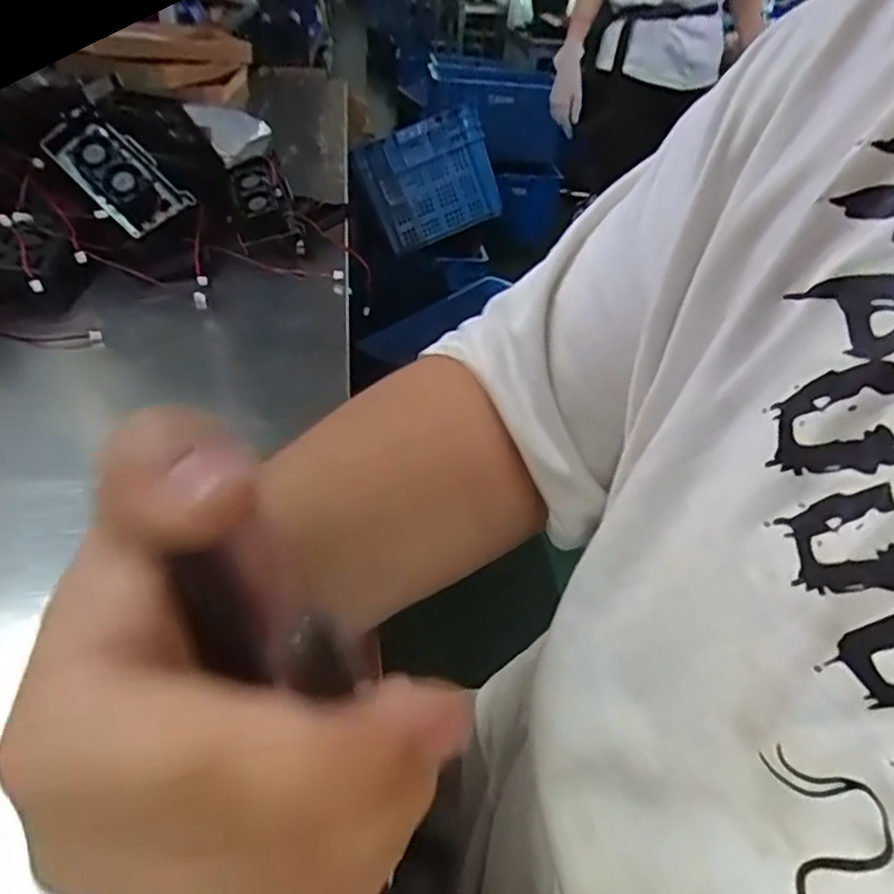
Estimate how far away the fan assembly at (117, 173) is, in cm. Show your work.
Endpoints: (60, 121), (166, 222)
Physical size ≈ 14.4 cm
Apparent size = sqrt((166 - 60)^2 + (222 - 121)^2) = 146 px
Focal length ≈ 660 px
Distance = focal length * physical size / apparent size = 660 * 14.4 / 146 = 65.1 cm
